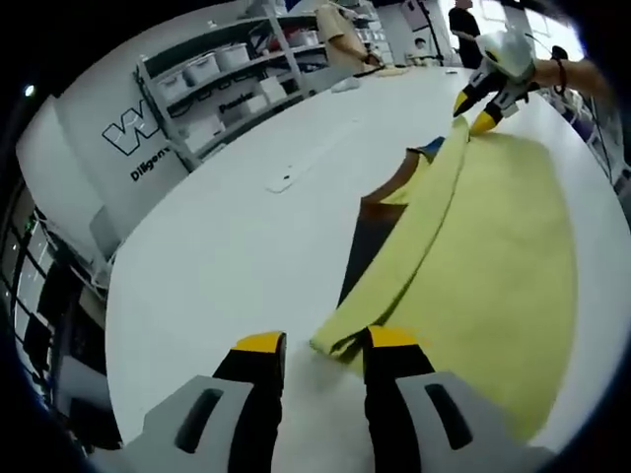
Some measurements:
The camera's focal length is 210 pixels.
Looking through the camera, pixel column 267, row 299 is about 6.7 inches away.
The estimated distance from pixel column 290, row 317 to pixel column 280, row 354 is 2.7 inches.
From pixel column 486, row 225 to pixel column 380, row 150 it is 7.7 inches.
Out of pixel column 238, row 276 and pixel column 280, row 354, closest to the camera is pixel column 280, row 354.
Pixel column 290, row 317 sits 6.0 inches from the camera.
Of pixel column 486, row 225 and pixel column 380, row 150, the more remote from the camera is pixel column 380, row 150.
